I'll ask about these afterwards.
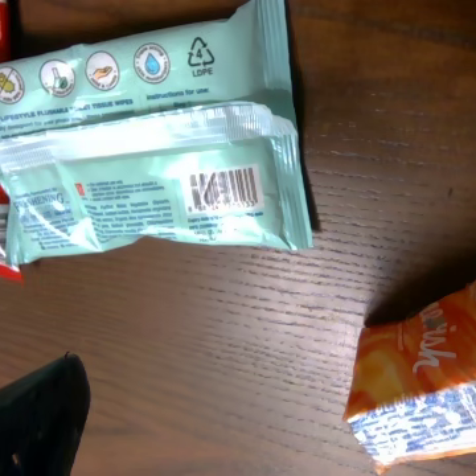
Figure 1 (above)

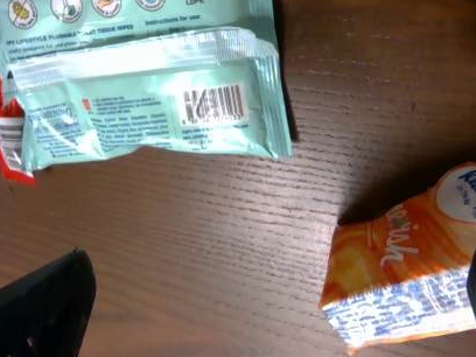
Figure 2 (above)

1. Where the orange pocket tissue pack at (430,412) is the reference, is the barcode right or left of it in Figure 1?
Left.
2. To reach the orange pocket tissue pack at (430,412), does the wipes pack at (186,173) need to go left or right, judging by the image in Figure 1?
Right.
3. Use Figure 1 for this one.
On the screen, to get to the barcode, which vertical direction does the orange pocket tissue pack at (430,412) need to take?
Up.
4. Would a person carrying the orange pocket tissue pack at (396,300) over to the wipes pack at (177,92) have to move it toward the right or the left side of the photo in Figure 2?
Left.
